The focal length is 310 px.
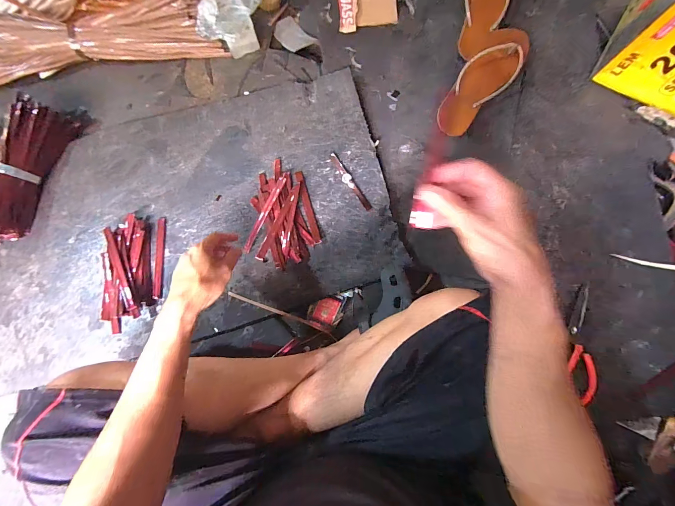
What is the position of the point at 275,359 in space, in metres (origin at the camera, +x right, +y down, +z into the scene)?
(-0.104, 0.180, 0.516)

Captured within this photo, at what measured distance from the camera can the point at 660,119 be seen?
583 millimetres

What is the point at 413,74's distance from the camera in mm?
621

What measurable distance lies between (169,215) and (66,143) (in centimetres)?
23.4

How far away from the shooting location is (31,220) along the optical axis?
55.6 cm

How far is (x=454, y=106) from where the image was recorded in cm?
59.2

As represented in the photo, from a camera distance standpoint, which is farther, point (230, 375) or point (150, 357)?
point (230, 375)

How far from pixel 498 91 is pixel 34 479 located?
87.0 cm

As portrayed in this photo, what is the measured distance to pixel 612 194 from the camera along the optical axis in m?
0.567

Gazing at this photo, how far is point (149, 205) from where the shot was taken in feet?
1.838

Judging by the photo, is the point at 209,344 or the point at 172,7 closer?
the point at 209,344

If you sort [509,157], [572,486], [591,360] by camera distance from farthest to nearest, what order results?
[509,157], [591,360], [572,486]

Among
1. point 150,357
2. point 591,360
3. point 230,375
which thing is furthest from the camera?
point 591,360

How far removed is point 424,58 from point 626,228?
502 mm

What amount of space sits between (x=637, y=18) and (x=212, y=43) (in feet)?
2.567

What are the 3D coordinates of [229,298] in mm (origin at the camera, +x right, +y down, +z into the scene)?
(-192, 80, 539)

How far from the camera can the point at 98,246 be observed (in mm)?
549

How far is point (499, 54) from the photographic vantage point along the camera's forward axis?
56.3cm

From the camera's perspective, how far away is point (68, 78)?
0.635 m

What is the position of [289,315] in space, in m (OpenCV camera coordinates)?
(-0.088, 0.114, 0.551)

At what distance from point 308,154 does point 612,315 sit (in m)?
0.622

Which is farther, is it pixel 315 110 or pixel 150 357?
pixel 315 110

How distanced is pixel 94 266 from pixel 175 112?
324mm
